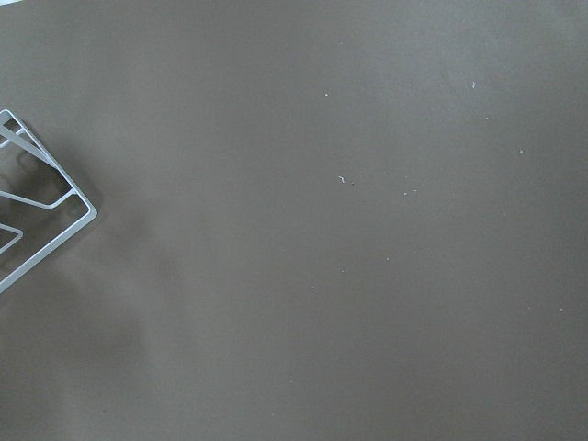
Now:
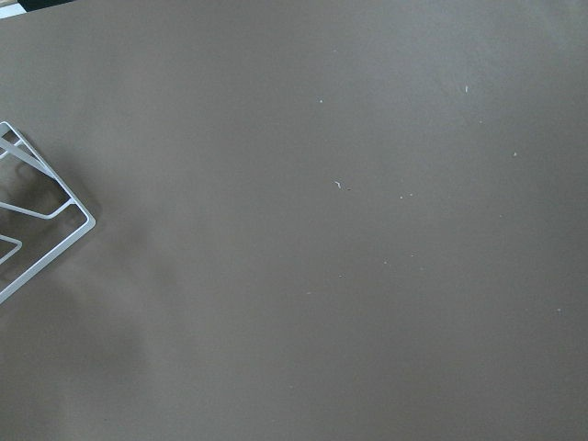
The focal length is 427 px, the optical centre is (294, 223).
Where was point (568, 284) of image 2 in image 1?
[571, 283]
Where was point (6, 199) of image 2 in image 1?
[7, 188]
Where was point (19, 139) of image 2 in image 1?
[21, 127]
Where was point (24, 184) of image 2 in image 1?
[25, 173]
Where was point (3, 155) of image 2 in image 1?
[4, 144]
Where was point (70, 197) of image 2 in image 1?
[71, 187]
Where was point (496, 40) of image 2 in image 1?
[505, 35]
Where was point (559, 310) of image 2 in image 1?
[561, 310]
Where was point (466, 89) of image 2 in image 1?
[473, 84]
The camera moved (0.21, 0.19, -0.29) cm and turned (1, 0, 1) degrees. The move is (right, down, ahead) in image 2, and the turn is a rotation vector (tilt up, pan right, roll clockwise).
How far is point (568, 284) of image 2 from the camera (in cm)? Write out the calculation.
Same point in image 1: (571, 283)
Lens distortion: small
Corrected for the turn = (571, 283) rotated by (-1, 0, -1) degrees = (573, 286)
Parallax in x = 573 - 568 = 5 px, too small to triangulate
Depth by eye: about 39.1 cm
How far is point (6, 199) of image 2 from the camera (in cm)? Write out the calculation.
Same point in image 1: (7, 188)
Lens distortion: small
Corrected for the turn = (7, 188) rotated by (-1, 0, -1) degrees = (7, 200)
Parallax in x = 7 - 6 = 1 px, too small to triangulate
Depth by eye: about 39.6 cm
